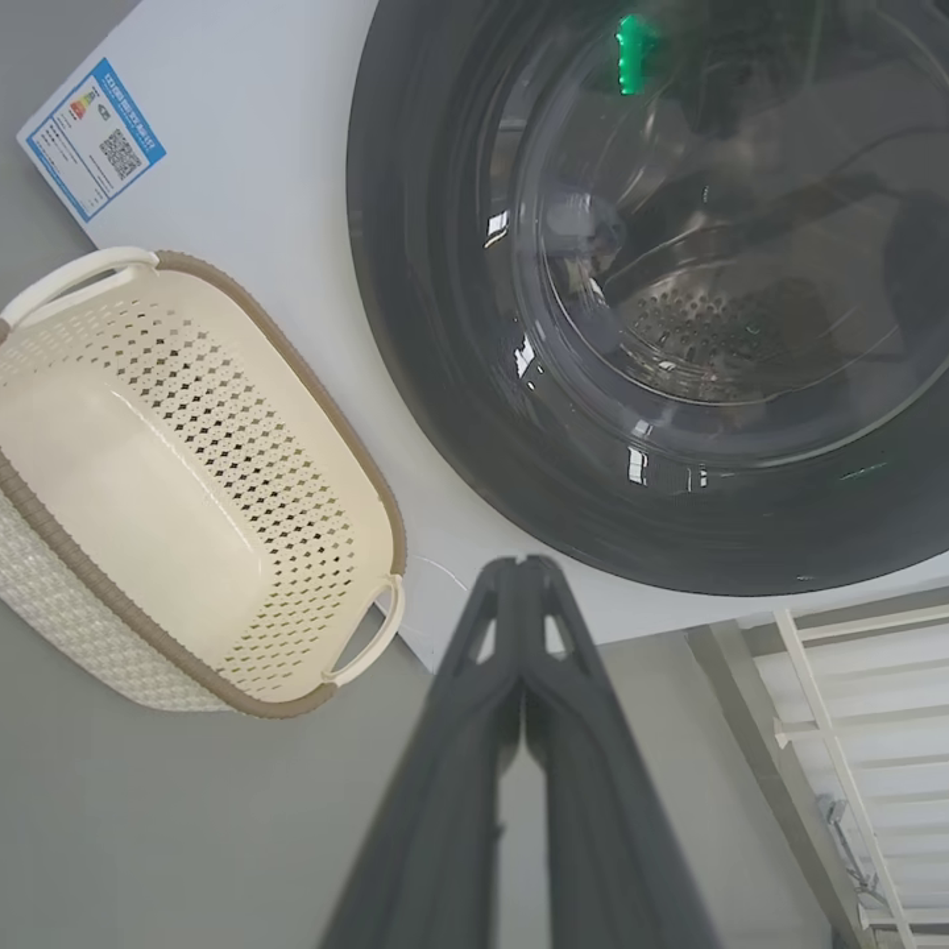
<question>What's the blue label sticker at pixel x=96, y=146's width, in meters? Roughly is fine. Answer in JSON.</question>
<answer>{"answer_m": 0.07}</answer>
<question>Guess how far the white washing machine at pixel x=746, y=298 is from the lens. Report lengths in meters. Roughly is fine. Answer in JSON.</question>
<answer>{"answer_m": 0.43}</answer>
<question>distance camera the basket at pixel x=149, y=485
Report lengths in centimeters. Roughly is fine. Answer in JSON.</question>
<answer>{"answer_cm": 51}</answer>
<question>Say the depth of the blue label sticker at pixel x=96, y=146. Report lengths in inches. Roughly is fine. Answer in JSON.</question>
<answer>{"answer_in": 18}</answer>
